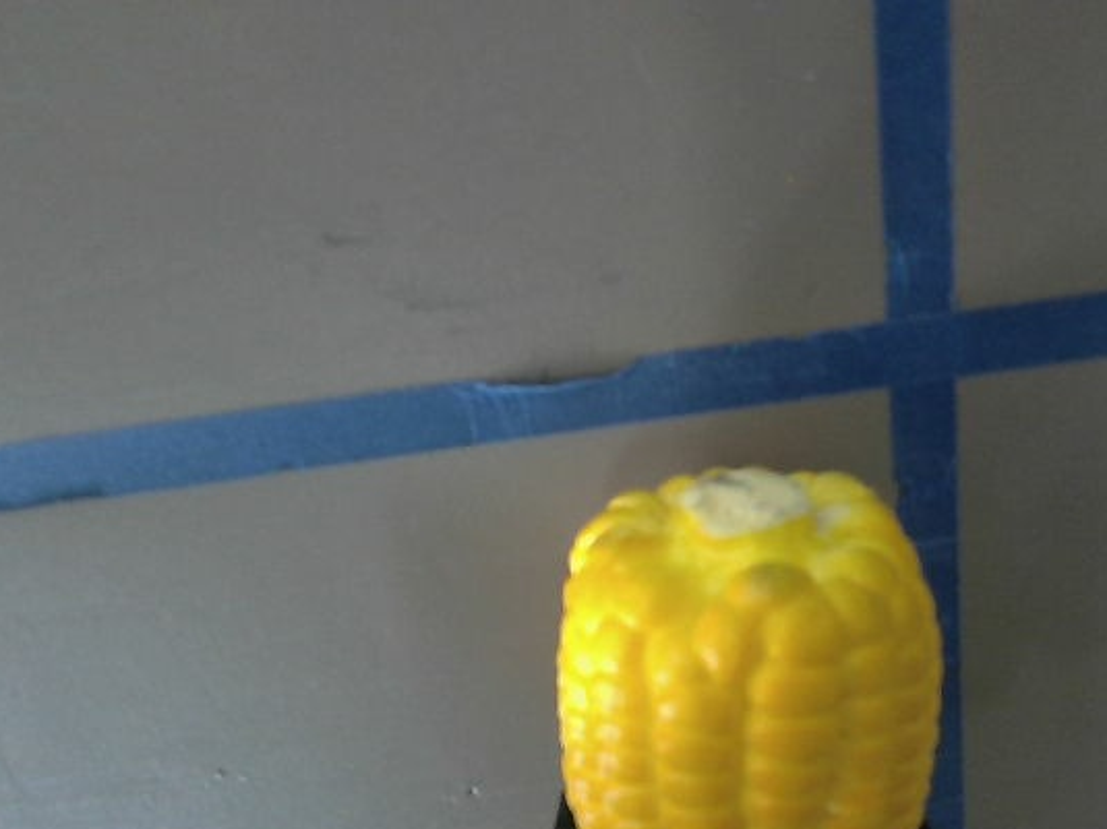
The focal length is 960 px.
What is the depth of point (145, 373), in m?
0.136
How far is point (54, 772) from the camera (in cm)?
15.7
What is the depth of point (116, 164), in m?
0.127
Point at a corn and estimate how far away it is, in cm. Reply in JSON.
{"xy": [750, 641], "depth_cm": 10.5}
